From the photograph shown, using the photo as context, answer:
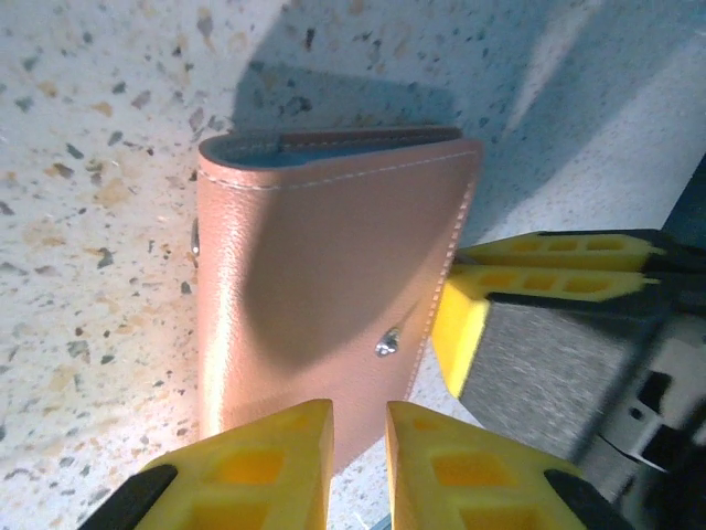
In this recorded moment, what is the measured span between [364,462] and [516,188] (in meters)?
0.136

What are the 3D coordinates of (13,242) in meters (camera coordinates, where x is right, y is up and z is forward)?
(-0.049, 0.003, 0.061)

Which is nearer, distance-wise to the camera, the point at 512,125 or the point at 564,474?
the point at 564,474

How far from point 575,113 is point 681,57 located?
0.418 feet

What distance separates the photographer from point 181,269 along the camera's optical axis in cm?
8.3

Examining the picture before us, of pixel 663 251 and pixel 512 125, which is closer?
pixel 663 251

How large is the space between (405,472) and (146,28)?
0.074 m

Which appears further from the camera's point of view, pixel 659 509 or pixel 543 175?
pixel 543 175

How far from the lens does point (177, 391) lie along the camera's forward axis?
0.096 m

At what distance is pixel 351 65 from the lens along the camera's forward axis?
87 millimetres

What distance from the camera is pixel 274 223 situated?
7.2cm

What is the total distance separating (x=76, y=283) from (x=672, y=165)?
452 millimetres

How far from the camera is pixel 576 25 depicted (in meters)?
0.143

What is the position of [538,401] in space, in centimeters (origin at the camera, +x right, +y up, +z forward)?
(4.8, -3.5, 10.9)

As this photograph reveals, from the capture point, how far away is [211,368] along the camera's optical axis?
8.6 cm

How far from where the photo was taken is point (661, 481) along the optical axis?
0.328 feet

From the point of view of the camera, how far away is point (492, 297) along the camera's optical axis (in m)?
0.111
